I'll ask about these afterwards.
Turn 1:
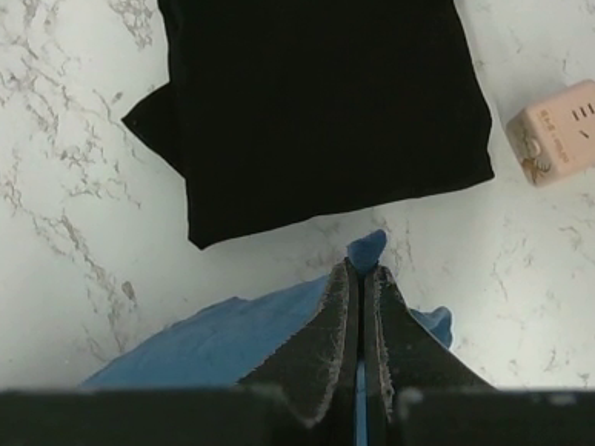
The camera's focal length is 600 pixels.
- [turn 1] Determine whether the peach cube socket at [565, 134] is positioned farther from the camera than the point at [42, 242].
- no
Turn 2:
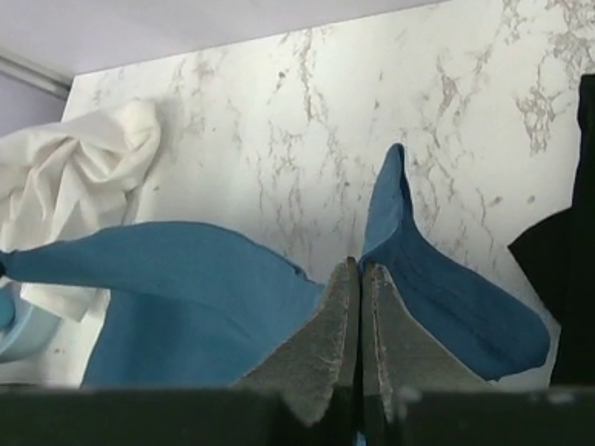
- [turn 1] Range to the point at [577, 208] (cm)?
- 44.1 centimetres
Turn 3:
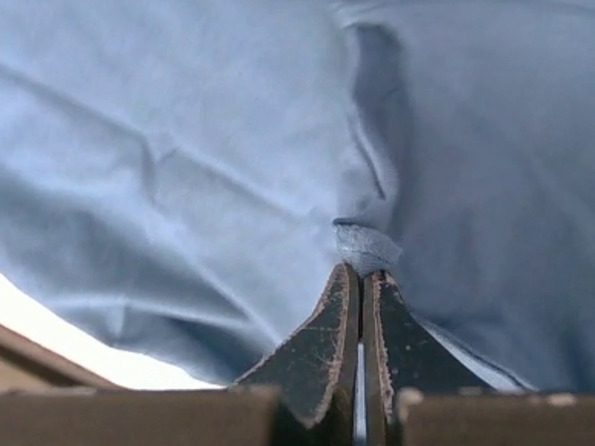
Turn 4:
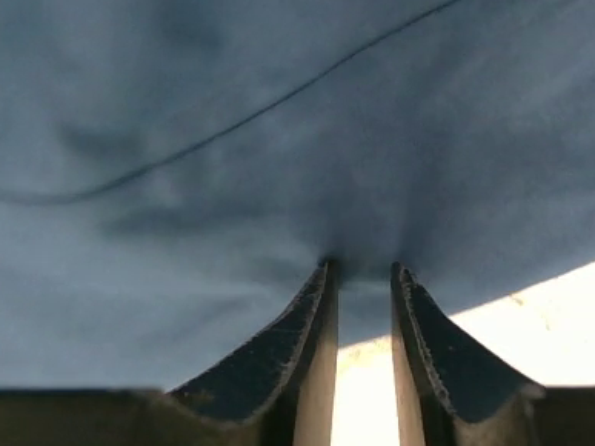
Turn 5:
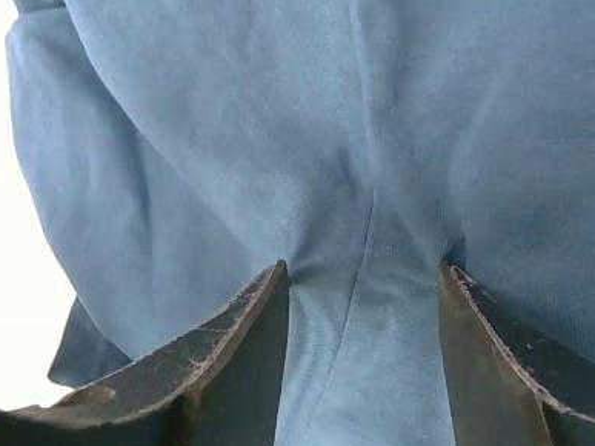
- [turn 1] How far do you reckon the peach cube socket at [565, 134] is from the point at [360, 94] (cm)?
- 14.5 centimetres
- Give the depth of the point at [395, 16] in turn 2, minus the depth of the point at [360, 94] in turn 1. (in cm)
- 10.1 centimetres
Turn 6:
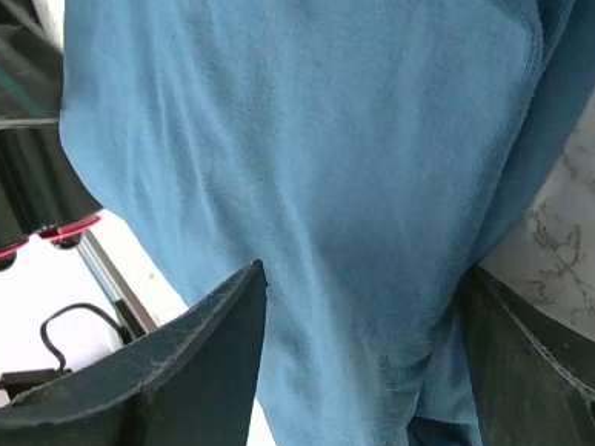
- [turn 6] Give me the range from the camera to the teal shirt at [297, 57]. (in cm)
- 13.6 centimetres
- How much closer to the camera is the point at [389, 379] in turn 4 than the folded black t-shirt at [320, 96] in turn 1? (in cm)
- 19.9 centimetres
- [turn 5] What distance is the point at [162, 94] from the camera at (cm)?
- 16.9 centimetres
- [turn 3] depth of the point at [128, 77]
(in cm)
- 23.9 centimetres
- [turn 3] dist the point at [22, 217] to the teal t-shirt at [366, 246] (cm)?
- 19.0 centimetres
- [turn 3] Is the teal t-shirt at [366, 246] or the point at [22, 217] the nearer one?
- the teal t-shirt at [366, 246]
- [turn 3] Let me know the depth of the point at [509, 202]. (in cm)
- 18.9 centimetres
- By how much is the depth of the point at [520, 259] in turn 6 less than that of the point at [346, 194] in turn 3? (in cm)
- 8.2 centimetres
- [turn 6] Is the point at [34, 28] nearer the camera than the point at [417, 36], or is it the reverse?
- the point at [417, 36]
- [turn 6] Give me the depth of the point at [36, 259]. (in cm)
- 86.7 centimetres
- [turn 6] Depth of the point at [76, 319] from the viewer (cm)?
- 90.5 centimetres
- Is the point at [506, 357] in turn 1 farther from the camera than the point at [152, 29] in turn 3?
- yes
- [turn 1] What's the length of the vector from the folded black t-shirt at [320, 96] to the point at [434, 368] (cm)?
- 36.0 centimetres
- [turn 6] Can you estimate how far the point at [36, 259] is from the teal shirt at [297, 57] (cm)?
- 81.6 centimetres
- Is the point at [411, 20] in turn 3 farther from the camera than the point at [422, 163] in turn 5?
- yes
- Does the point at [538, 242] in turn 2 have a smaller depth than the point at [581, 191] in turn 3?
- no
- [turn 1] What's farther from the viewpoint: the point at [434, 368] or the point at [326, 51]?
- the point at [326, 51]
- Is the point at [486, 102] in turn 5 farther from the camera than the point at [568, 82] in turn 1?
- no
